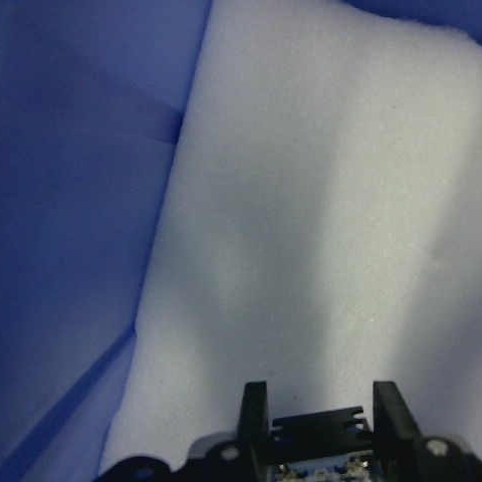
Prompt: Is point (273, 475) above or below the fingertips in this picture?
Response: Below.

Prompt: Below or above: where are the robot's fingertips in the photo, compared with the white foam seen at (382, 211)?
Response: Below.

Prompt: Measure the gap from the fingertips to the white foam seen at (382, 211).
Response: 2.9 in.

